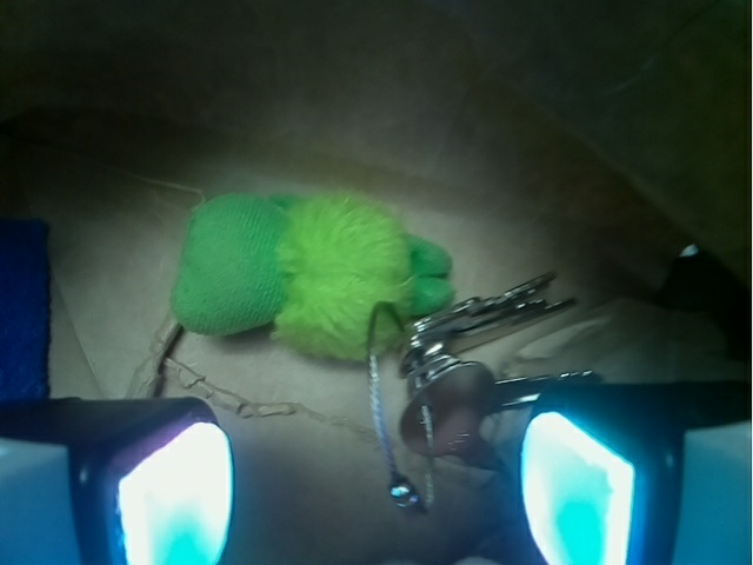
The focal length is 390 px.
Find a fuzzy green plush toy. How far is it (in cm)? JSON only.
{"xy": [304, 265], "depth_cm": 9.1}
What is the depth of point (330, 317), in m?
0.091
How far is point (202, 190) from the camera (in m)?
0.124
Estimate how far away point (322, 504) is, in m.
0.109
